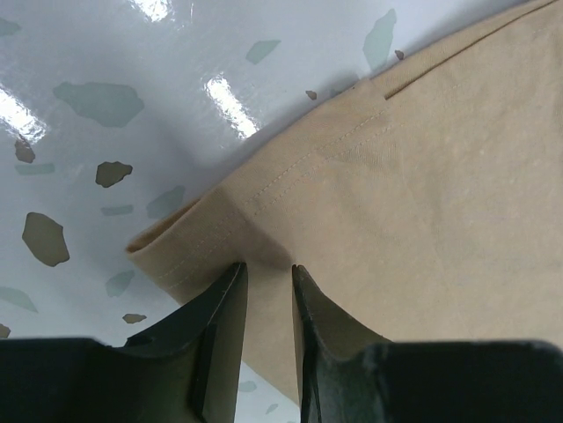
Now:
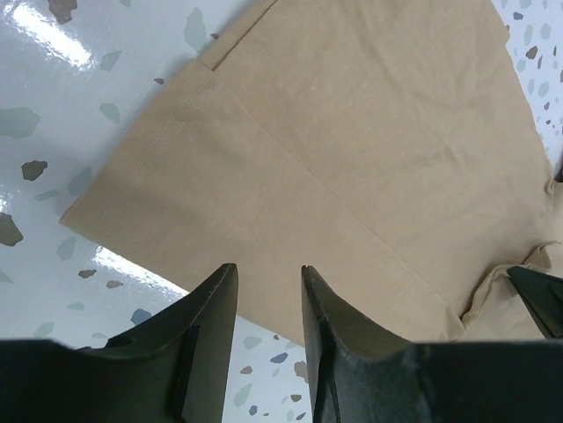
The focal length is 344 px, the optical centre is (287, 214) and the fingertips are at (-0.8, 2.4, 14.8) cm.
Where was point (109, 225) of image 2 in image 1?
[186, 273]
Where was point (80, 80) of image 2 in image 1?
[214, 67]
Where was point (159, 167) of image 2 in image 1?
[273, 210]
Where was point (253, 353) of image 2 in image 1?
out of view
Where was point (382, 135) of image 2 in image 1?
[526, 226]
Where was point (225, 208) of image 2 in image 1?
[328, 275]
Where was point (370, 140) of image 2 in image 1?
[512, 229]
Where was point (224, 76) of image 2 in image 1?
[394, 111]
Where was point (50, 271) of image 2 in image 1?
[89, 307]
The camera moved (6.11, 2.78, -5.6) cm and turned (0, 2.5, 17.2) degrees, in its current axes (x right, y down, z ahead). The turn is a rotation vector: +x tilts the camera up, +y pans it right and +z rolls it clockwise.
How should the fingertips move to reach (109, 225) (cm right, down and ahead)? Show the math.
Match in image 1: (186, 273)
Lens distortion: small
With the camera's turn undone = (186, 273) rotated by (0, -2.5, -17.2) degrees = (192, 304)
Disparity in x = 192 - 109 = 83 px
Pixels from centre = 192 - 287 = -95 px
Depth = (focal length × move right - pixels from centre × move ahead) / disparity = (344 × 6.11 - (-95) × (-5.6)) / 83 = (2101.84 - 532) / 83 = 1569.84 / 83 = 18.9 cm
Right of the camera = (x - centre x) × depth / focal length = (109 - 287) × 18.9 / 344 = -9.8 cm
Down from the camera = (y - centre y) × depth / focal length = (225 - 214) × 18.9 / 344 = 0.6 cm
From the fingertips = (right, down, depth) - fingertips = (-9.8, 0.6, 18.9) - (-0.8, 2.4, 14.8) = (-9.0, -1.8, 4.1) cm
Between the fingers? no
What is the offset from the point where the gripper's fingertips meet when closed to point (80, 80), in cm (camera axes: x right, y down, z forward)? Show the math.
Match in image 1: (214, 67)
Lens distortion: small
With the camera's turn undone = (214, 67) rotated by (0, -2.5, -17.2) degrees = (157, 96)
Disparity in x = 157 - 80 = 77 px
Pixels from centre = 157 - 287 = -130 px
Depth = (focal length × move right - pixels from centre × move ahead) / disparity = (344 × 6.11 - (-130) × (-5.6)) / 77 = (2101.84 - 728) / 77 = 1373.84 / 77 = 17.8 cm
Right of the camera ≈ -10.9 cm
Down from the camera ≈ -7.0 cm
From the fingertips = (right, down, depth) - fingertips = (-10.9, -7.0, 17.8) - (-0.8, 2.4, 14.8) = (-10.1, -9.4, 3.0) cm
Between the fingers? no
